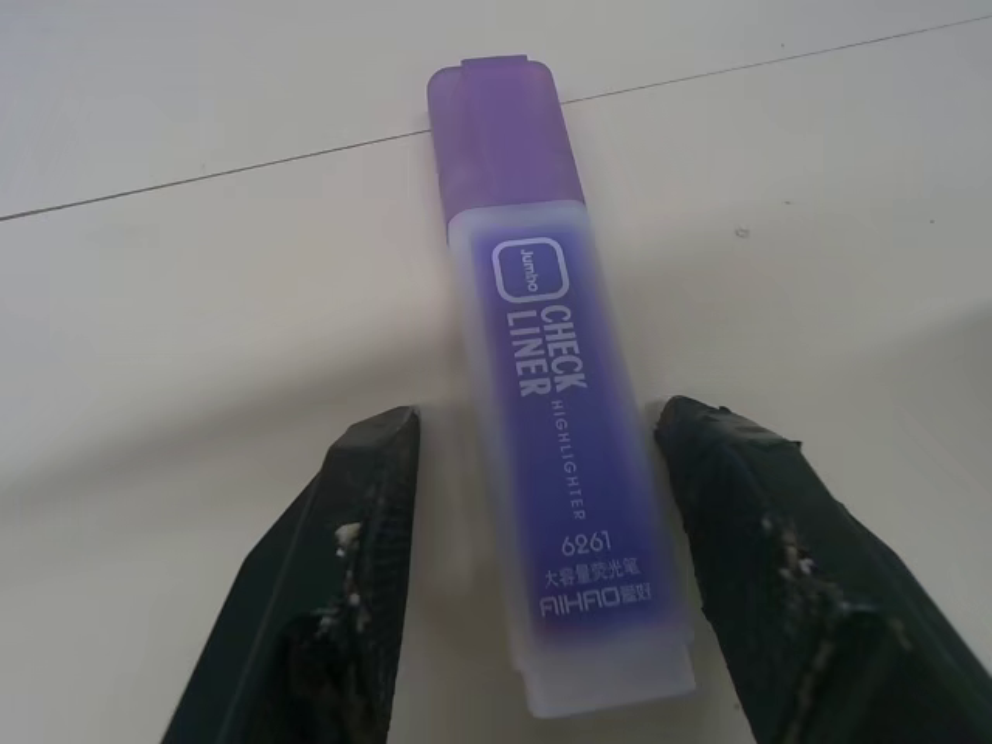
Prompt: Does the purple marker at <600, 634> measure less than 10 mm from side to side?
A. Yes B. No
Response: B

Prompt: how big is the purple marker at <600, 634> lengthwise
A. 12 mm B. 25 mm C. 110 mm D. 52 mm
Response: C

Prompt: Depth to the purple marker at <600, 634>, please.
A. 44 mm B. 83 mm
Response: B

